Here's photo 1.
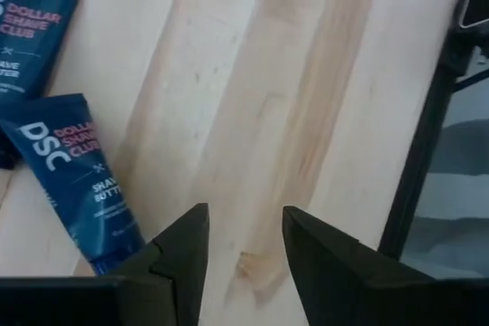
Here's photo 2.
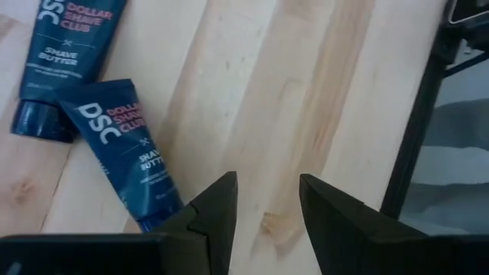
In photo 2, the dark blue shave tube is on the left.
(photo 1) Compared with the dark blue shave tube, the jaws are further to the right in the image.
